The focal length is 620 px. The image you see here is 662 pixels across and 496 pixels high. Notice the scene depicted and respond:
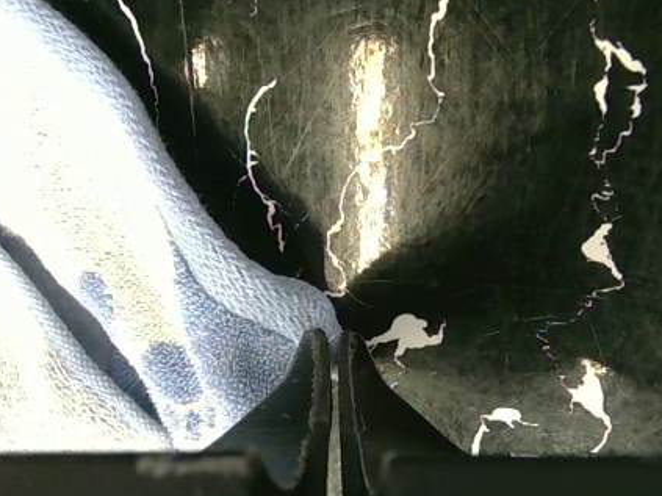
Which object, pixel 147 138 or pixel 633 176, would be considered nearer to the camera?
pixel 633 176

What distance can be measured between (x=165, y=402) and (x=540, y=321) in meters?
0.105

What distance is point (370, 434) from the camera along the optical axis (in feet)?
0.278

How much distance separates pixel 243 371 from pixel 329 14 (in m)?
0.089

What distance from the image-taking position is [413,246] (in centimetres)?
13.4

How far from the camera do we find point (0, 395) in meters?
0.199

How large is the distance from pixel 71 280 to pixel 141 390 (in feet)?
0.124

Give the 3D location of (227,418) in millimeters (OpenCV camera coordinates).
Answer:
(-27, 45, 161)

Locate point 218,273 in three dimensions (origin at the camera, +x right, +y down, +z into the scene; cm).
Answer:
(-2.7, 0.6, 15.1)

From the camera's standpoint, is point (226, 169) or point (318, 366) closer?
point (318, 366)

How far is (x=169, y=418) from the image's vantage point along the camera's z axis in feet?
0.566

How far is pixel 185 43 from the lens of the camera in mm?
137

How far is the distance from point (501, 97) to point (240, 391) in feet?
0.318

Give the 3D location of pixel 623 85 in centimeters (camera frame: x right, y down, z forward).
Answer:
(5.1, -2.8, 10.5)

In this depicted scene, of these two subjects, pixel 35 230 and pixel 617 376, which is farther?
pixel 35 230

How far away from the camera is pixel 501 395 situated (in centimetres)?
13.9

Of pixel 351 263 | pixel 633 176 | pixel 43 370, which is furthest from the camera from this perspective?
pixel 43 370

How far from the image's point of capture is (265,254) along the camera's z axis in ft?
0.497

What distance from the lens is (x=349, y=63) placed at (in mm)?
124

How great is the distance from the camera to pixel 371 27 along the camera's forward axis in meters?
0.119

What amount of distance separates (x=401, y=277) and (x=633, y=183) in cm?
5.1

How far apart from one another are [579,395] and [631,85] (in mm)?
66

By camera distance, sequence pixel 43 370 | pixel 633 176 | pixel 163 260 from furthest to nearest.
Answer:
pixel 43 370 > pixel 163 260 > pixel 633 176
